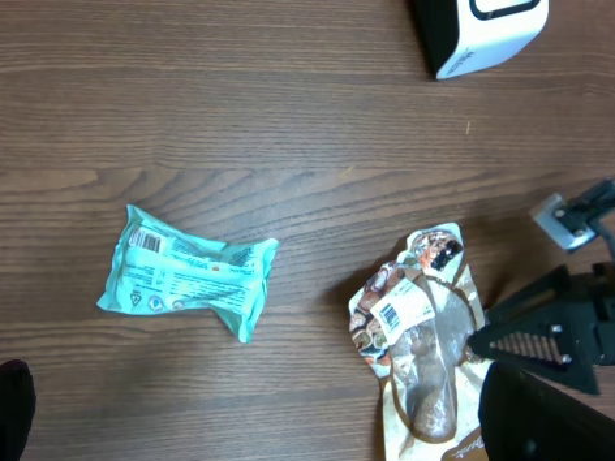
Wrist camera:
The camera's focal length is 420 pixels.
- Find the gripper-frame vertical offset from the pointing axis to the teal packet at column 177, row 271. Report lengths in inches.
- Shift 3.7 inches down.
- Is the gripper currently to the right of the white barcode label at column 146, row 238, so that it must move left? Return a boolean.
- true
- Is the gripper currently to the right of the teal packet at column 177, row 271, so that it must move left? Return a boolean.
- true
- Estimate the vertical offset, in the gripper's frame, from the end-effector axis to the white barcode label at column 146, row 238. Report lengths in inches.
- Shift 2.9 inches down.
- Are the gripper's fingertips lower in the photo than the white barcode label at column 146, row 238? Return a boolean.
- True.
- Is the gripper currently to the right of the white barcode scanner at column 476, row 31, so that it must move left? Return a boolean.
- false
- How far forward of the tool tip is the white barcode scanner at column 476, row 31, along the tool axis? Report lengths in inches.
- Estimated 12.4 inches.
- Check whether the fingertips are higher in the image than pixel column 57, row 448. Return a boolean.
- True.
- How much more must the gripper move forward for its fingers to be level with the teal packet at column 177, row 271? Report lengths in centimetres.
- I'd say 20.6 centimetres.
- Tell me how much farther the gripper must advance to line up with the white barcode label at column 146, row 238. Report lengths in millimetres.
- 219 millimetres forward.
